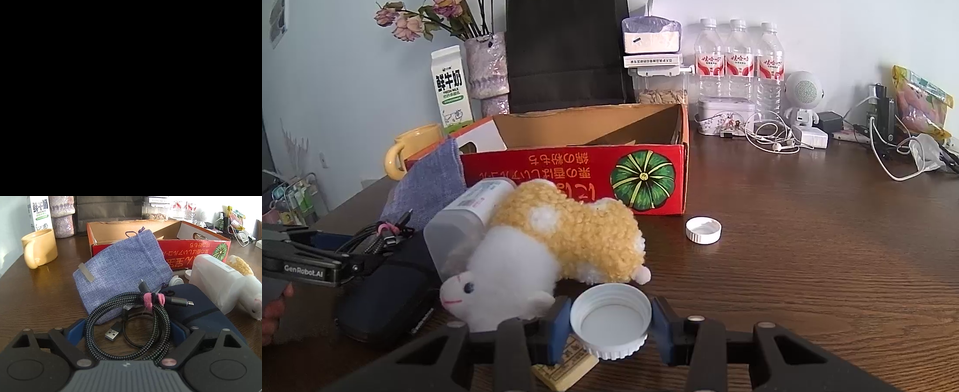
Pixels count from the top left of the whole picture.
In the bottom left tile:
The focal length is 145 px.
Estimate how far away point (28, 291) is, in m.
0.233
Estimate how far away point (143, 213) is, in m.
0.550
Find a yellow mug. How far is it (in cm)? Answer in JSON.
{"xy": [38, 250], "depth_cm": 29.7}
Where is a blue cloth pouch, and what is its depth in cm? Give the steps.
Pixel: (120, 270)
Endpoints: (79, 295), (163, 253)
Size in the image = √((163 − 79)² + (295 − 253)²) = 94 px
Physical size ≈ 14.0 cm
Depth = focal length × physical size ÷ size in the image = 145 × 14.0 ÷ 94 = 21.6 cm
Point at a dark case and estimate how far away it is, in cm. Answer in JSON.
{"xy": [202, 308], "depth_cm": 15.7}
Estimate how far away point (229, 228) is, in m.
0.681
